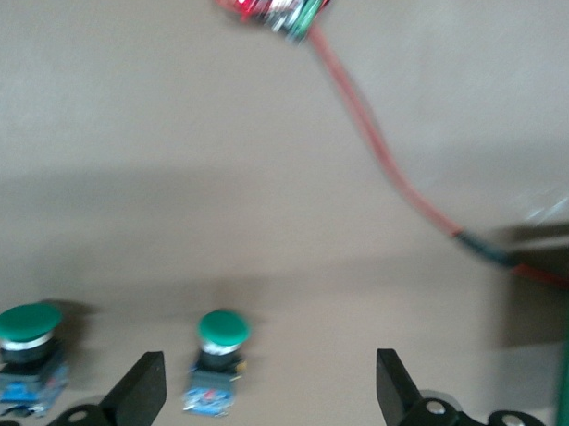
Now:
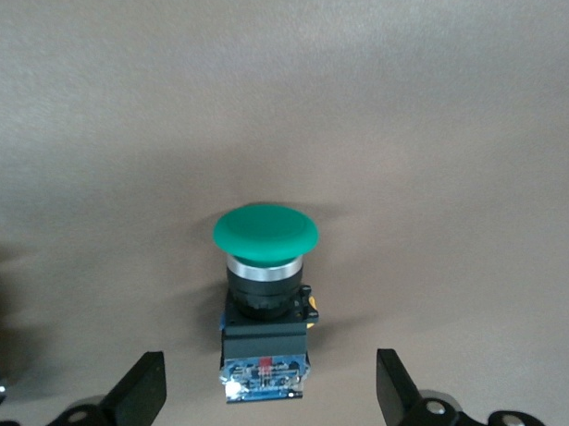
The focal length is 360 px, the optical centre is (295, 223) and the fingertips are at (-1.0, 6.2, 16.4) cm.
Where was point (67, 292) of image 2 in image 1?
[118, 334]
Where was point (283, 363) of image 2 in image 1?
[220, 394]
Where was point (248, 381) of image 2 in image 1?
[200, 400]
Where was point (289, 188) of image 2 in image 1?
[242, 304]
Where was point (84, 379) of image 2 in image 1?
[111, 383]
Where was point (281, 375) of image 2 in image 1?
[218, 401]
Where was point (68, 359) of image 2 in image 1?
[107, 369]
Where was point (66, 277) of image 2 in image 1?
[119, 327]
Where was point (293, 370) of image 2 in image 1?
[225, 399]
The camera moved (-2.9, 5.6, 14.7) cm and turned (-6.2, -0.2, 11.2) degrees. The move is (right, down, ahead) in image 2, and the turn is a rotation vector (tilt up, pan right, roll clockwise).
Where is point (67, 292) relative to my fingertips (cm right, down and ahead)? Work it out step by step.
Same point in image 1: (118, 334)
Lens distortion: small
Corrected for the turn = (118, 334) rotated by (6.2, 0.2, -11.2) degrees = (145, 323)
Shift in x = 145 - 67 = 78 px
Pixels from centre = 145 - 295 = -150 px
Depth = (focal length × move right - pixels from centre × move ahead) / shift = (360 × (-2.9) - (-150) × 14.7) / 78 = (-1044 - (-2205)) / 78 = 1161 / 78 = 14.9 cm
Right of the camera ≈ -9.6 cm
Down from the camera ≈ 2.9 cm
Offset = (right, down, depth) - fingertips = (-9.6, 2.9, 14.9) - (-1.0, 6.2, 16.4) = (-8.6, -3.3, -1.5) cm
Between the fingers? no
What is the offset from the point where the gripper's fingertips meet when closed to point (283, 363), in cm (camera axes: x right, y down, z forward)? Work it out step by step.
Same point in image 1: (220, 394)
Lens distortion: small
Corrected for the turn = (220, 394) rotated by (6.2, 0.2, -11.2) degrees = (254, 359)
Shift in x = 254 - 283 = -29 px
Pixels from centre = 254 - 295 = -41 px
Depth = (focal length × move right - pixels from centre × move ahead) / shift = (360 × (-2.9) - (-41) × 14.7) / (-29) = (-1044 - (-602.7)) / (-29) = -441.3 / (-29) = 15.2 cm
Right of the camera = (x - centre x) × depth / focal length = (283 - 295) × 15.2 / 360 = -0.5 cm
Down from the camera = (y - centre y) × depth / focal length = (363 - 223) × 15.2 / 360 = 5.9 cm
Offset = (right, down, depth) - fingertips = (-0.5, 5.9, 15.2) - (-1.0, 6.2, 16.4) = (0.5, -0.3, -1.2) cm
Between the fingers? yes
